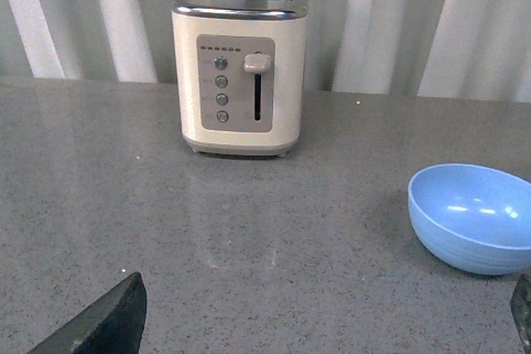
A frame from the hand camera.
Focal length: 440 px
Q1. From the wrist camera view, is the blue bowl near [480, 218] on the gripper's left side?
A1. no

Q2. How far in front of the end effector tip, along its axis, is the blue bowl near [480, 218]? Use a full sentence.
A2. The axial distance from the jaws to the blue bowl near [480, 218] is 29.0cm.

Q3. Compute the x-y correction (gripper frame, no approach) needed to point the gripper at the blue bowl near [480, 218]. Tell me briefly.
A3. Move the gripper 18.8cm right and 16.8cm down.

